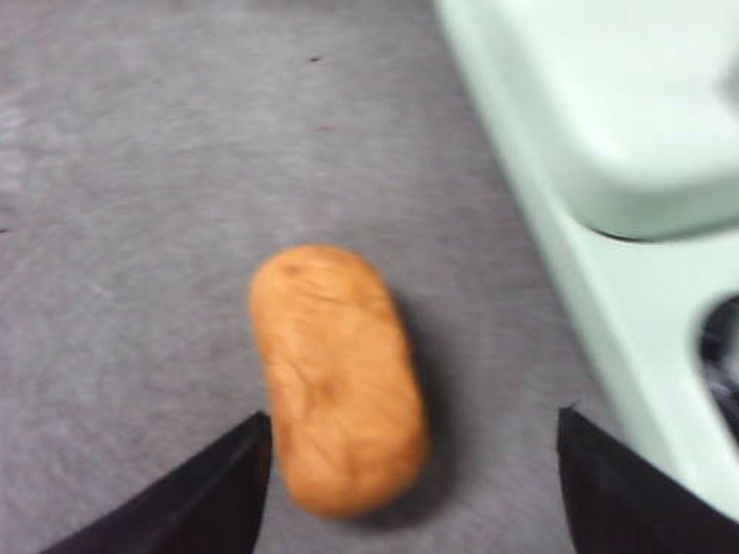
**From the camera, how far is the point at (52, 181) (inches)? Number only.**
11

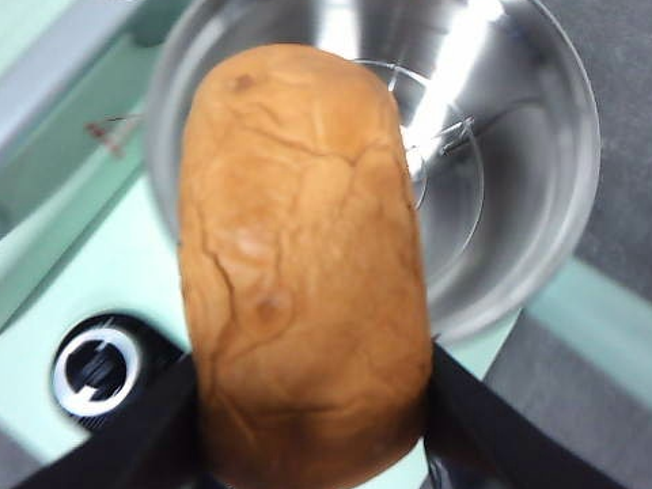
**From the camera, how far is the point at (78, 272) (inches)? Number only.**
11

